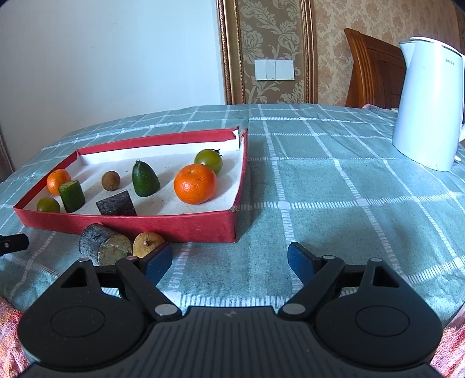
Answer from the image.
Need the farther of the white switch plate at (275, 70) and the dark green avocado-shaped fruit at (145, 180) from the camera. white switch plate
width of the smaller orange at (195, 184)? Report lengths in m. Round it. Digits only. 0.04
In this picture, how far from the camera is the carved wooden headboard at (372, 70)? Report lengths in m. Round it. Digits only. 0.76
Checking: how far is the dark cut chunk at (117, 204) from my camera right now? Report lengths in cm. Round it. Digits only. 18
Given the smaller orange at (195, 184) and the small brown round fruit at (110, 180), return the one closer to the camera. smaller orange
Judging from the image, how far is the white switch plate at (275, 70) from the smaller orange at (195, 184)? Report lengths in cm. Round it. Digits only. 78
